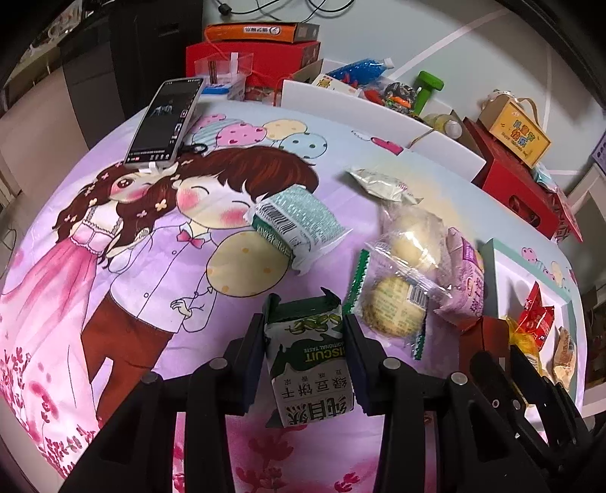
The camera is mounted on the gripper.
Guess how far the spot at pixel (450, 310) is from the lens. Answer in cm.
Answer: Its depth is about 16.6 cm.
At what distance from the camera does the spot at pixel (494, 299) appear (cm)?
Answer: Close to 18.0 cm.
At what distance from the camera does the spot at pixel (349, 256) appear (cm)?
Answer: It's 20.4 cm away.
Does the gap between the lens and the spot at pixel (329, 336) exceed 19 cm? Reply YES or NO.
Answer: NO
